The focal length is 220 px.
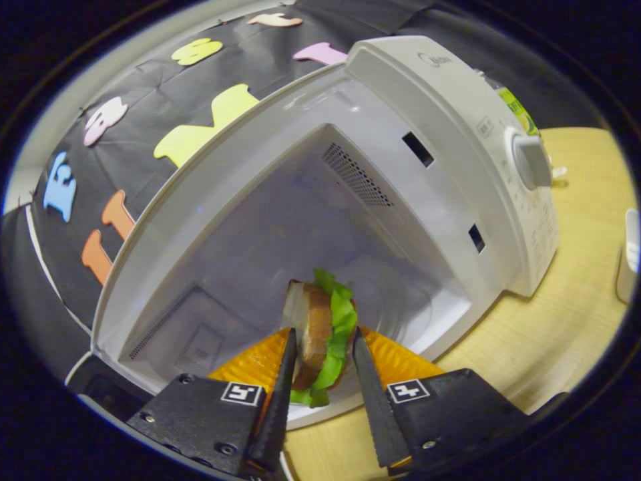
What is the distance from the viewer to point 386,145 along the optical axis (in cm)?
9.6

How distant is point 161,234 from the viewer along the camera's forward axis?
0.269 ft

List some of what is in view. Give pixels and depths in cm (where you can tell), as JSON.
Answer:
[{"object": "sandwich", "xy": [322, 337], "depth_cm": 10.5}, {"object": "microwave", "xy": [439, 133]}]

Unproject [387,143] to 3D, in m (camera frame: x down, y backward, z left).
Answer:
(-0.056, -0.096, -0.035)

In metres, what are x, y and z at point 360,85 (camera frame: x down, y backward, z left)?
(-0.091, -0.081, -0.021)

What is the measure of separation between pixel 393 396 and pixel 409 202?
0.340 feet

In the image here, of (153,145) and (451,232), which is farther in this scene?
(153,145)

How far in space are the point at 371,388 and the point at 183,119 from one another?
743 mm

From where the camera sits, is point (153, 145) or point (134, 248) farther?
point (153, 145)

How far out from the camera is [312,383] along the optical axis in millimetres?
98

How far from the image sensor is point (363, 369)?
0.267 ft

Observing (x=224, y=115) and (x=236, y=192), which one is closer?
(x=236, y=192)

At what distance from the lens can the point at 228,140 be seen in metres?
0.08

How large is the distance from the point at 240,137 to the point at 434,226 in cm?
11.6

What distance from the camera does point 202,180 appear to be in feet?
0.27

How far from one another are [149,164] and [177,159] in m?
0.10

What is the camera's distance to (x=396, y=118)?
3.61 inches

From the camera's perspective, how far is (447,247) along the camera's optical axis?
12.0 cm
